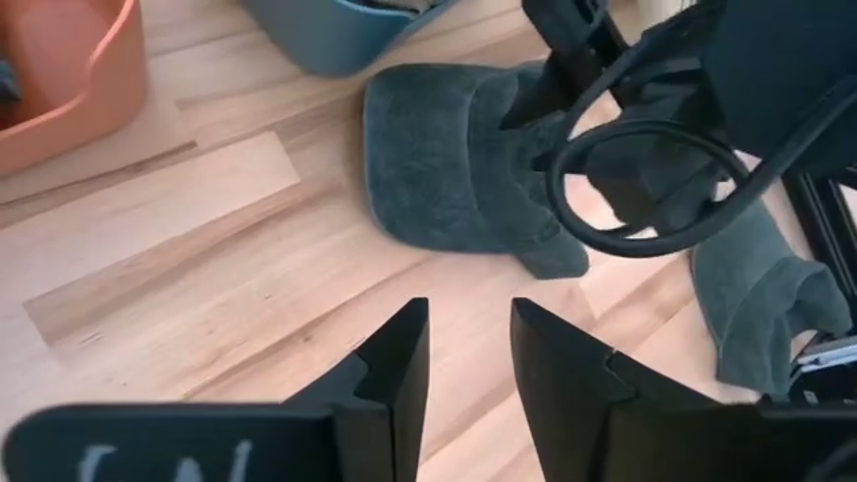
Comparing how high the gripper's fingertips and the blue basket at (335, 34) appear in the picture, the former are lower.
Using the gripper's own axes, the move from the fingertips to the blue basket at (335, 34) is 0.068 meters to the left, 0.085 meters up and 0.184 meters forward.
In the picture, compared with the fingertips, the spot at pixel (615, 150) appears higher.
